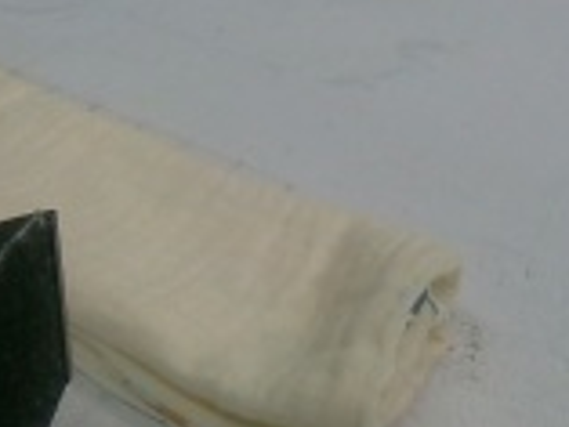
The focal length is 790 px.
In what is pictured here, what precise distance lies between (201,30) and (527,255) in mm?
163

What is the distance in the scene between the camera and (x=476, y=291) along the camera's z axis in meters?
0.22

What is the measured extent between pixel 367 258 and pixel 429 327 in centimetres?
2.2

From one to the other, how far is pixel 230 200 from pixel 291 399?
0.07m

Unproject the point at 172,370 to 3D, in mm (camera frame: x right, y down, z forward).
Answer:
(-24, 34, 171)

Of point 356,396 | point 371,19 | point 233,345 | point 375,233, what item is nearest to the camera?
point 356,396

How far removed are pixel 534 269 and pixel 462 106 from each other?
3.33 inches

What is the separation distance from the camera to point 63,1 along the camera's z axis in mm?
332

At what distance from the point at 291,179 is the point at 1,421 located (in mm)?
179

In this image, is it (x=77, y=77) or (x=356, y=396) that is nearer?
(x=356, y=396)

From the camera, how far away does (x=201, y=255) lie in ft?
0.66

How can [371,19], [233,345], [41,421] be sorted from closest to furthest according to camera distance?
1. [41,421]
2. [233,345]
3. [371,19]

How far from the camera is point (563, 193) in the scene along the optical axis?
10.24 inches

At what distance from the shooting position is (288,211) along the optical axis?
0.21 m

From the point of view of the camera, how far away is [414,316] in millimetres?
176

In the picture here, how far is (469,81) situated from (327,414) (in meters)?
0.19

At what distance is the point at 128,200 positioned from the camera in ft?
0.69

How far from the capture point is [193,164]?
0.22 meters

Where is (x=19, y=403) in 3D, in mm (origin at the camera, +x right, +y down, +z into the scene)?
(-29, 21, 86)

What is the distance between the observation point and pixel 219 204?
0.704 ft

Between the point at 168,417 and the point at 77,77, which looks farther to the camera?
the point at 77,77

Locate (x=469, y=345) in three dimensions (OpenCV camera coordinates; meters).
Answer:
(0.048, 0.035, 0.207)

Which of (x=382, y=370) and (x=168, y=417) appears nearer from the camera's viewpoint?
(x=382, y=370)
